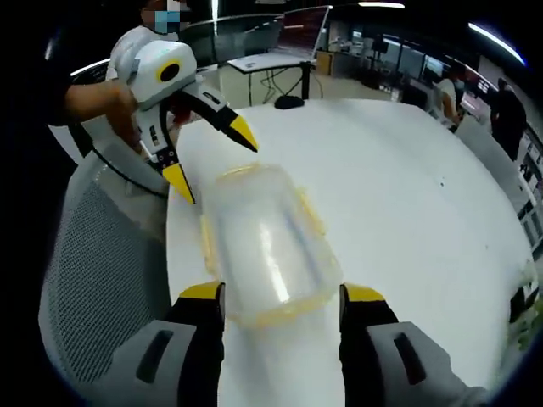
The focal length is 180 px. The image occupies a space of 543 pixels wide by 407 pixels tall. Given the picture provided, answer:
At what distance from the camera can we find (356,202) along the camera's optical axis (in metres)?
0.276

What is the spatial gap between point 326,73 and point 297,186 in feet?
16.339

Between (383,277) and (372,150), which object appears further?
(372,150)

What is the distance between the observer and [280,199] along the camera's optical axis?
282 millimetres

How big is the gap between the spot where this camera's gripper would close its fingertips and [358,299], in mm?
57

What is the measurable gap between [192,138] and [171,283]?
1.238 feet

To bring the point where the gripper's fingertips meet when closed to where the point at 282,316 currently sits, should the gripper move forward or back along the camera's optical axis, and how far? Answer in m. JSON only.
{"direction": "forward", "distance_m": 0.051}

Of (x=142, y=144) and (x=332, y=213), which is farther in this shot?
(x=332, y=213)

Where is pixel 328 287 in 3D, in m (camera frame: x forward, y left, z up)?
(0.198, -0.062, -0.099)

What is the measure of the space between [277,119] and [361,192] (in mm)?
308

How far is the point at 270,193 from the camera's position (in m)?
0.289

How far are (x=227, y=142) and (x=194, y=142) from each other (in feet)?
0.331

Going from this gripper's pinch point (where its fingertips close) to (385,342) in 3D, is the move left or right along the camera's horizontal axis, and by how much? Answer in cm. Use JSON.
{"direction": "right", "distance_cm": 2.8}

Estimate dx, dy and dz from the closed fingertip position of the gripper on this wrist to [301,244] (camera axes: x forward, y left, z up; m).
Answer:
(0.108, -0.020, 0.004)

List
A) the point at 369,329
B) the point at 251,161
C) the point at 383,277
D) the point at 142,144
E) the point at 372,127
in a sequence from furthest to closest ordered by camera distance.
1. the point at 372,127
2. the point at 251,161
3. the point at 383,277
4. the point at 142,144
5. the point at 369,329

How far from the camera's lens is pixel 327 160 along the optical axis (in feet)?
1.117

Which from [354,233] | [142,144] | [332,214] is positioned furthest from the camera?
[332,214]

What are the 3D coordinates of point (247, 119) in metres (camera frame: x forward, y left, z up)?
(0.467, 0.089, 0.250)

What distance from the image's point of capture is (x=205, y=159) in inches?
14.07

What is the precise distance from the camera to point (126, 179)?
208 mm

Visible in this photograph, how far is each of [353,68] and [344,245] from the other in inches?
205.55

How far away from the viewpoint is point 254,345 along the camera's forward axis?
0.515 feet

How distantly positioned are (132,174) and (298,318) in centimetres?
32.7

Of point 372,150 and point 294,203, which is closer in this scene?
point 294,203

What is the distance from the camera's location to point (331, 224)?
253 mm

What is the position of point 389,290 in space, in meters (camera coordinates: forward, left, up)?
(0.186, -0.148, -0.112)

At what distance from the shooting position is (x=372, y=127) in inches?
17.46
